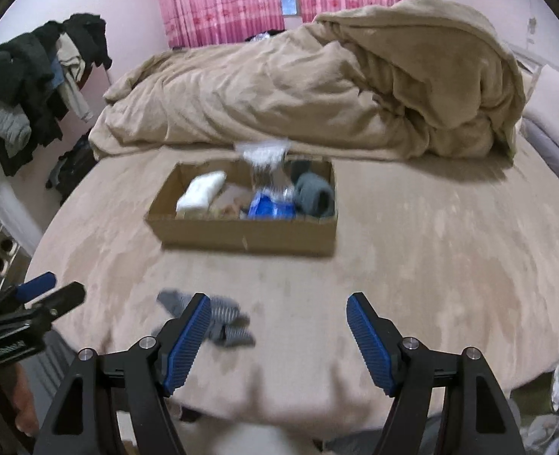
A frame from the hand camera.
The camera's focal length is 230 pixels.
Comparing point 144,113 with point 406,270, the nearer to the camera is point 406,270.
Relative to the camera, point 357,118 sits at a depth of 0.383 m.
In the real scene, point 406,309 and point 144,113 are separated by 0.677 m, point to point.
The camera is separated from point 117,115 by 0.516 m.
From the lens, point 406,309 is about 0.234 m away.
